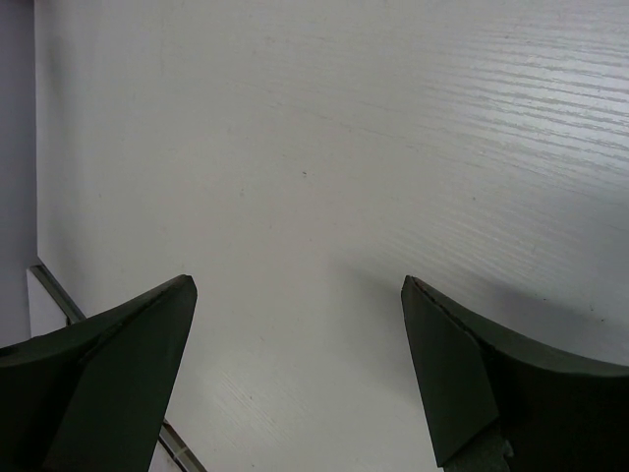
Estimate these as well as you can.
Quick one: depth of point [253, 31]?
286 mm.

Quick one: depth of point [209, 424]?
395 mm.

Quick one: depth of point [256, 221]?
309 mm.

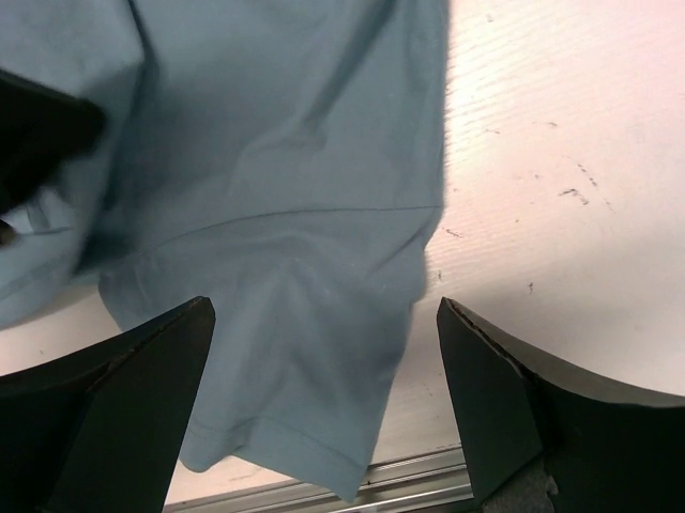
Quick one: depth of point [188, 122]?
254 mm.

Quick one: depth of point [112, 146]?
260 mm.

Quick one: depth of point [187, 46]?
248 mm.

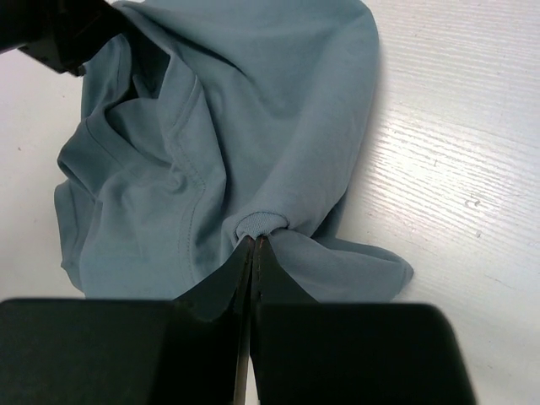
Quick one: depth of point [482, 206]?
233 mm.

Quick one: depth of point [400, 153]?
256 mm.

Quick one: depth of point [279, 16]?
284 mm.

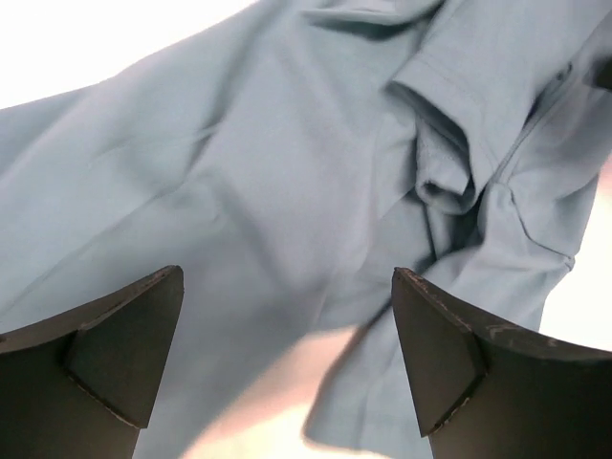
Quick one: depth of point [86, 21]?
190 mm.

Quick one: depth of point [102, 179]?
192 mm.

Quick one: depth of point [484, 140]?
235 mm.

